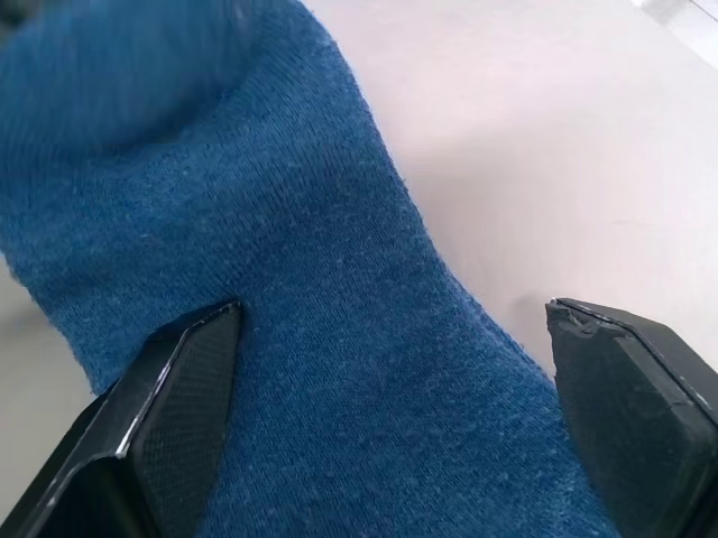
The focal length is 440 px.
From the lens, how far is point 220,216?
0.092m

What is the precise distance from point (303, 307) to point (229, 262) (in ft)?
0.061

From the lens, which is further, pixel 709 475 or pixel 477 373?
pixel 477 373

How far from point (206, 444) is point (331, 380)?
2.8 cm

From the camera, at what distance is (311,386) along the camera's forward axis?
91 millimetres

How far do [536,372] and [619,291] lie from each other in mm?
50

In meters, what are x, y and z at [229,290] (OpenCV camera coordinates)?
(-0.027, 0.005, 0.094)

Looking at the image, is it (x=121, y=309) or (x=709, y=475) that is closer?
(x=709, y=475)

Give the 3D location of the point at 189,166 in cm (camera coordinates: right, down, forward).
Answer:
(-3.6, -2.2, 9.5)

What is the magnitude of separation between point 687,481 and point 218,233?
0.088 m

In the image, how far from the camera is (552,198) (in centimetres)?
13.4

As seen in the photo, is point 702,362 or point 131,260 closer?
point 702,362

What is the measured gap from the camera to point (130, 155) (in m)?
0.096

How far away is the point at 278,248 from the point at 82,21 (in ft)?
0.198

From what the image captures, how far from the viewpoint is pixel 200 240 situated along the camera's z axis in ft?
0.303

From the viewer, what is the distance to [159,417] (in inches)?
2.43

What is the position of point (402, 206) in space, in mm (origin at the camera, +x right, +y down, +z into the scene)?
(11, -14, 99)

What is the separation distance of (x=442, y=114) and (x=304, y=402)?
100 millimetres

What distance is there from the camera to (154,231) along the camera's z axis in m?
0.091

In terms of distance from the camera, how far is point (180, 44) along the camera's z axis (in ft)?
0.302

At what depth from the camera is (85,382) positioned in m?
0.103
